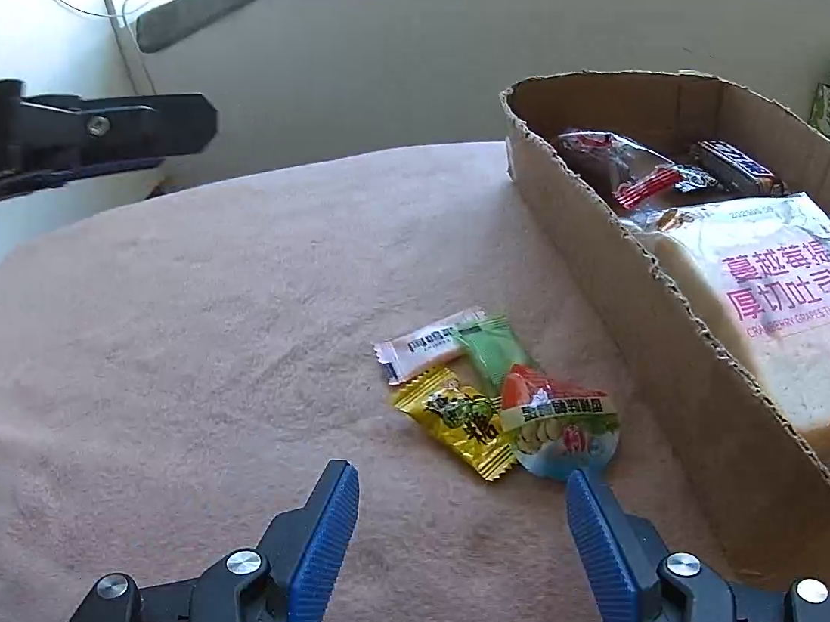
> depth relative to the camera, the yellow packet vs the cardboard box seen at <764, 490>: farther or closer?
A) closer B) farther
B)
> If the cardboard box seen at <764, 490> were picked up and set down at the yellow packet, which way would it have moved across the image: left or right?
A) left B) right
A)
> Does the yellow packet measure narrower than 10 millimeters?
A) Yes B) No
B)
